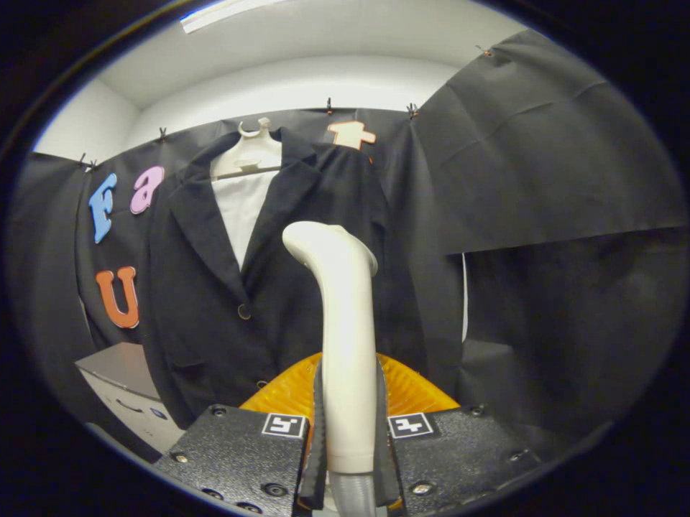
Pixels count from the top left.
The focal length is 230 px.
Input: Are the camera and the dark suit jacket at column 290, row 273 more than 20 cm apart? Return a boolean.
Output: True
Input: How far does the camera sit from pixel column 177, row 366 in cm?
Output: Around 23.4 cm.
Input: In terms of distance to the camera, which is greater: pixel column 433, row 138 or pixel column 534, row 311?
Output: Pixel column 433, row 138.
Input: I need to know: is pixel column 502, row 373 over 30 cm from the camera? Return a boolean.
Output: True
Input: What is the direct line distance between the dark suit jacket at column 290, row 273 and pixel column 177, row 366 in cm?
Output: Around 24.8 cm.
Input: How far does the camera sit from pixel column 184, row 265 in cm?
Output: Around 27.2 cm.
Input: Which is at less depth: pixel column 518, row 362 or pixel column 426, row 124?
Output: Pixel column 518, row 362.
